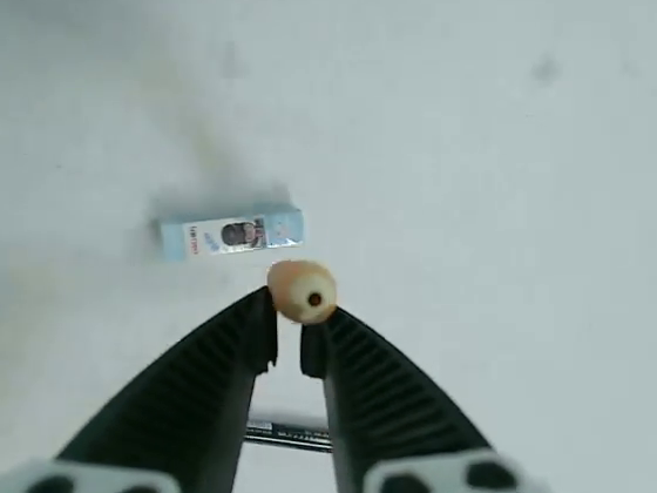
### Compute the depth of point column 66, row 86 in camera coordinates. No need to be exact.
224 millimetres.

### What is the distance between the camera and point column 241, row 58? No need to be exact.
Approximately 232 millimetres.

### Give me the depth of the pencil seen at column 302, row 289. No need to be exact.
Close to 126 millimetres.

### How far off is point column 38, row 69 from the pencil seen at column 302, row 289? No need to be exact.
About 170 millimetres apart.

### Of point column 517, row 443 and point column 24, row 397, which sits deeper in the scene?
Point column 517, row 443, it's more distant.

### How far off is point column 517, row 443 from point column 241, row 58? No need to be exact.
They're about 256 millimetres apart.

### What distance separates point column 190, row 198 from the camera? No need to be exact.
I'd say 242 millimetres.

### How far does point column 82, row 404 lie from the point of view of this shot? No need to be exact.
Point column 82, row 404 sits about 245 millimetres away.

